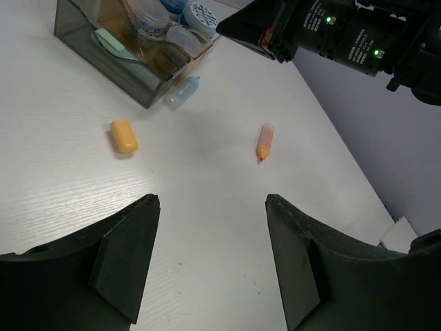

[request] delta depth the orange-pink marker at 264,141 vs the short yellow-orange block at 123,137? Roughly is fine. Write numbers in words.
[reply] Seventeen centimetres
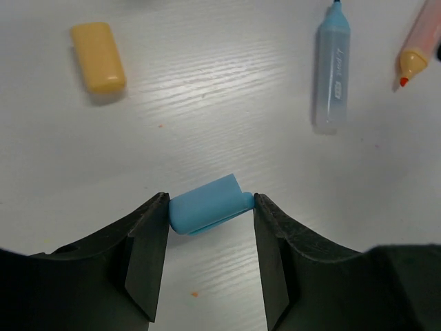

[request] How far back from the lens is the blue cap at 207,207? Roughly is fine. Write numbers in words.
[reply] Fourteen centimetres
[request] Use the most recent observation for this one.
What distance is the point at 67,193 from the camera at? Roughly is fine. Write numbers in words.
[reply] Seventeen centimetres
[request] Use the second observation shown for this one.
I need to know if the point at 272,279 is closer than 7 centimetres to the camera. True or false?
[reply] False
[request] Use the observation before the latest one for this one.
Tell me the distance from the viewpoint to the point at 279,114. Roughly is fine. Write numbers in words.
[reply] Sixty centimetres
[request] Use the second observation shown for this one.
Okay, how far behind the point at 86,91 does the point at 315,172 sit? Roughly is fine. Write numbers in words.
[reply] Four centimetres
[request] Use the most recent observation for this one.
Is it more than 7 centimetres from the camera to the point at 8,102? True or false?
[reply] True
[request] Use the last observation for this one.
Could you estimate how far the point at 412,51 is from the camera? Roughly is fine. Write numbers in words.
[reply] Twenty-two centimetres
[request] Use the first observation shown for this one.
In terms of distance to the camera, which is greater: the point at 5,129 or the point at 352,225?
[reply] The point at 352,225
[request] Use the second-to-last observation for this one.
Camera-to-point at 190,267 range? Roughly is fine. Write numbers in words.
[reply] Thirty-one centimetres
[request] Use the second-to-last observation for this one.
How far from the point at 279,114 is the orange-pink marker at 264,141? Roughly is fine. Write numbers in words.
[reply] Fourteen centimetres
